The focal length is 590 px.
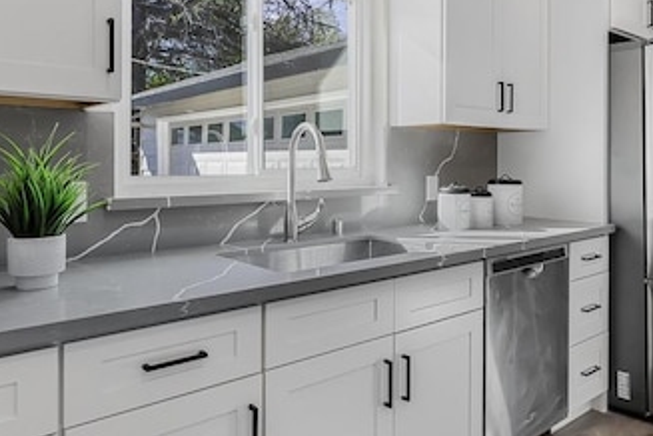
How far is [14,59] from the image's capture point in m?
1.40

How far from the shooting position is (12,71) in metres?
1.40

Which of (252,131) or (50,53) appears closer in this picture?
(50,53)

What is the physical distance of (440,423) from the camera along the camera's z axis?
6.81ft

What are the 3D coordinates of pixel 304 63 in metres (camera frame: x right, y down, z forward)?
(-0.09, -0.68, 2.55)

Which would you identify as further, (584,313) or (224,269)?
(584,313)

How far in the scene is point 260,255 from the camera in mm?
2105

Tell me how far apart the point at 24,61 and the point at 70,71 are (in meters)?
0.11

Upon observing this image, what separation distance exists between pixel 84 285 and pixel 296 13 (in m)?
1.51

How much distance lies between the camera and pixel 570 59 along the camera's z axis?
2.90 metres

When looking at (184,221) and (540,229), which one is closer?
(184,221)

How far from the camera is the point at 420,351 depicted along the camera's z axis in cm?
196

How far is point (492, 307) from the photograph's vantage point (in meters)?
2.21

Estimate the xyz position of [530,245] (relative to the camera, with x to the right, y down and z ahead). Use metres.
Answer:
(0.80, 0.10, 2.33)

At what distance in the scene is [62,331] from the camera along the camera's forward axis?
1.21 metres

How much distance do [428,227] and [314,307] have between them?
1302 millimetres

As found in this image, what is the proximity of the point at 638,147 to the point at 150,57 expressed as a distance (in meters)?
2.18

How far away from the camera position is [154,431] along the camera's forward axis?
1375 millimetres

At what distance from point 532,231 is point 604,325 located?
0.68m

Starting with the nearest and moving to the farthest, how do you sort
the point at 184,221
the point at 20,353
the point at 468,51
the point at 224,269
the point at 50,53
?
1. the point at 20,353
2. the point at 50,53
3. the point at 224,269
4. the point at 184,221
5. the point at 468,51

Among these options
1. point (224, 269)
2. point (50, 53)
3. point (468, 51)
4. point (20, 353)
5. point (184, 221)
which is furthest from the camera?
point (468, 51)

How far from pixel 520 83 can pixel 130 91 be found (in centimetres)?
183

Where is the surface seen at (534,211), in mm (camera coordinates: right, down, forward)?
(1101, -46, 3113)
